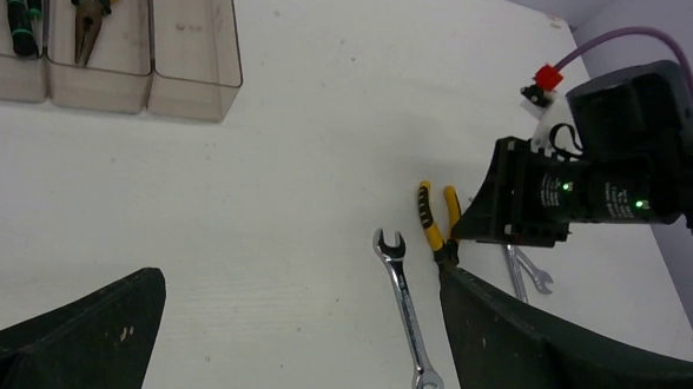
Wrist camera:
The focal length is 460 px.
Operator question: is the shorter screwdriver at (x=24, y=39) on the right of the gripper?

No.

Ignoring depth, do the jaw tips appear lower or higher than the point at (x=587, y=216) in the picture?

Lower.

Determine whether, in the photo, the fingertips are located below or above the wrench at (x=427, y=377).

Above.

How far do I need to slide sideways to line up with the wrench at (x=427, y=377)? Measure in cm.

Right by 11.4 centimeters.

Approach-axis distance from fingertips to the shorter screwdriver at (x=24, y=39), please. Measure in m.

0.284 meters.

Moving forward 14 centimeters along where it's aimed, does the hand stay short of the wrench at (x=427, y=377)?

No.

